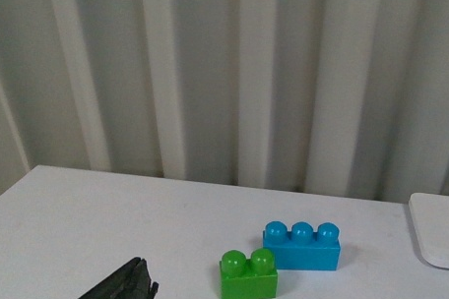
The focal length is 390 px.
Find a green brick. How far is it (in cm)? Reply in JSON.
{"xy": [248, 279], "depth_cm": 43.6}
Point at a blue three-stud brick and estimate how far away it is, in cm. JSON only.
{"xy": [301, 248], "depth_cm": 48.2}
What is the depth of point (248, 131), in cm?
67.0
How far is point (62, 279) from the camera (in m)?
0.474
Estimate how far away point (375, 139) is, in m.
0.679
